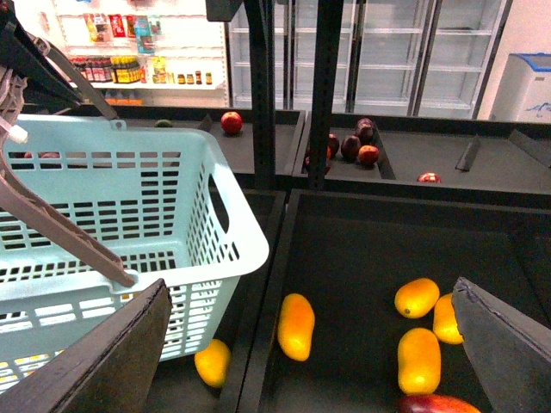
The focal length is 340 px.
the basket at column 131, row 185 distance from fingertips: 42.9 centimetres
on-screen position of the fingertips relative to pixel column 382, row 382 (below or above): above
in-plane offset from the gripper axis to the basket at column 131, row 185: 20.9 centimetres to the left, 13.6 centimetres down
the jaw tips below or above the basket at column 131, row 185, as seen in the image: below
